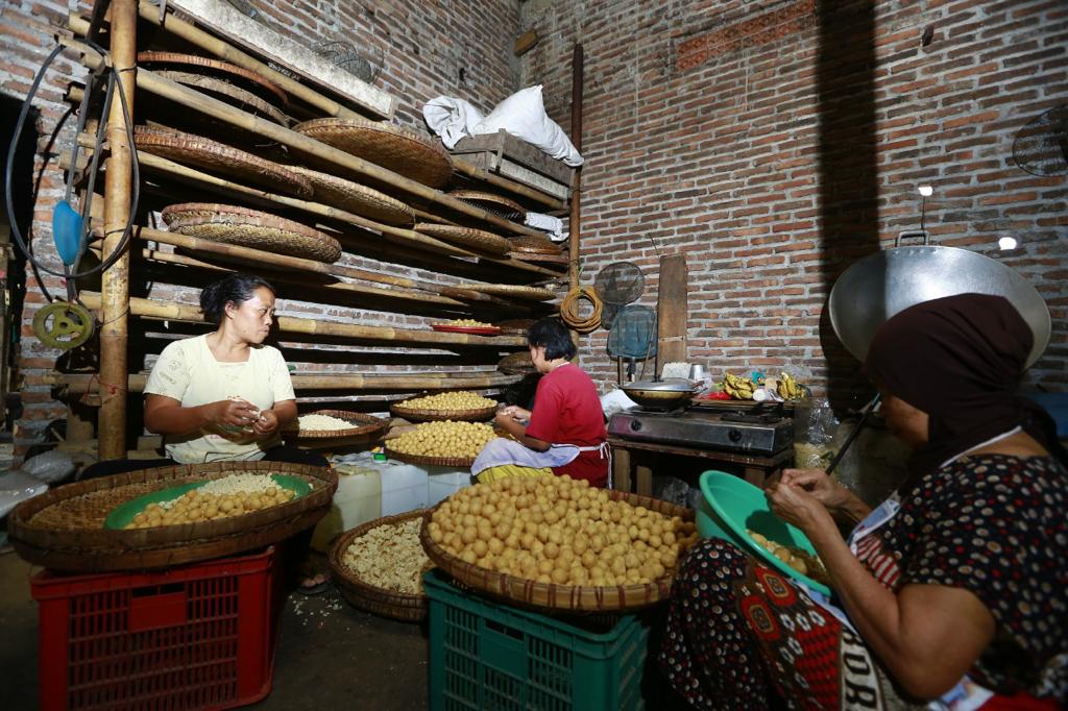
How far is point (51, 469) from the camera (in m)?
2.783
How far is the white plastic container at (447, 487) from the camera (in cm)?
358.8
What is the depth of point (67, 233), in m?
2.561
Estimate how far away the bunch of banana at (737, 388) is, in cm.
402.9
